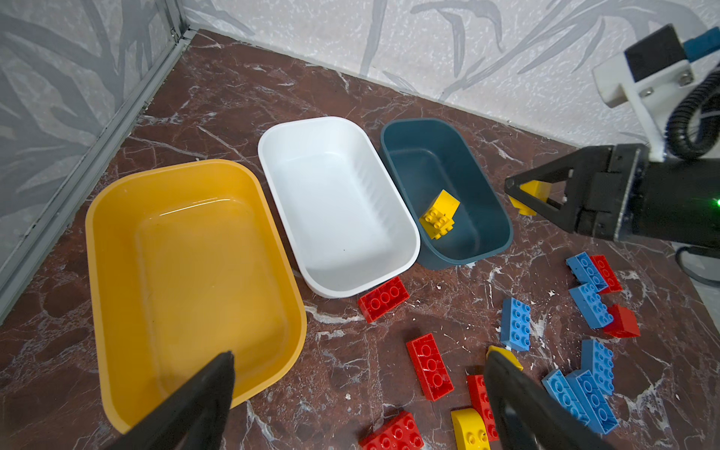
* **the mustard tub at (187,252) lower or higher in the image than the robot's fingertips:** higher
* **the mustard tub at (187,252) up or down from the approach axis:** down
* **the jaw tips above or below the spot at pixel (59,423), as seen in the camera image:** above
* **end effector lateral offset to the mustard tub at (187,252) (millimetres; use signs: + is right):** -208
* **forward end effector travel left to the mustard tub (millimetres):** 204
